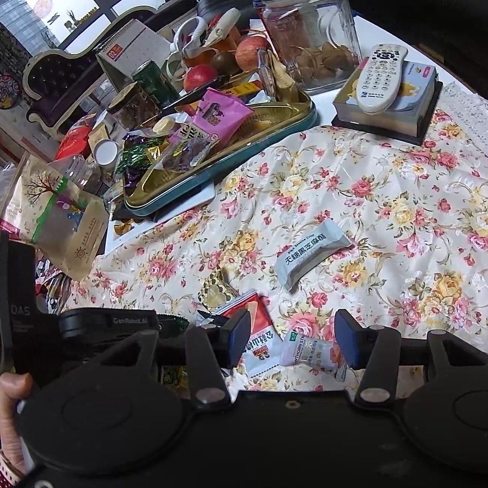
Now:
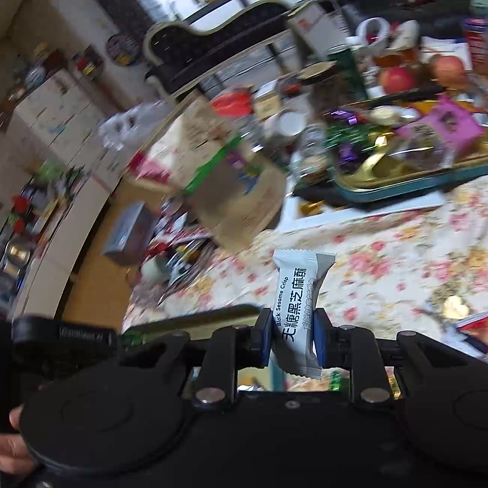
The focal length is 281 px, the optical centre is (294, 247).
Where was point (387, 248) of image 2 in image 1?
[175, 249]
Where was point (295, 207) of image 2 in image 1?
[113, 230]
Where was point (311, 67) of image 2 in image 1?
[121, 92]
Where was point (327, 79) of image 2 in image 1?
[130, 101]
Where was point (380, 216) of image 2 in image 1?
[164, 222]
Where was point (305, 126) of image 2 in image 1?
[118, 152]
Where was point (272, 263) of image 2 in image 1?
[102, 283]
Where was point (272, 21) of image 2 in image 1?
hidden
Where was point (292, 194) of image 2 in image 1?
[112, 218]
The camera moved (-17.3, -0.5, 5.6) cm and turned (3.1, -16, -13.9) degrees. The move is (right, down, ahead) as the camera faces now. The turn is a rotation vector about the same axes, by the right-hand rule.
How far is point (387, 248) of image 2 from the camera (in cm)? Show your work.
Match in image 1: (175, 249)
Lens distortion: too large to triangulate
Depth ~ 33.3 cm
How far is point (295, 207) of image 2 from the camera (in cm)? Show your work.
Match in image 1: (113, 230)
Lens distortion: too large to triangulate
Depth ~ 42.2 cm
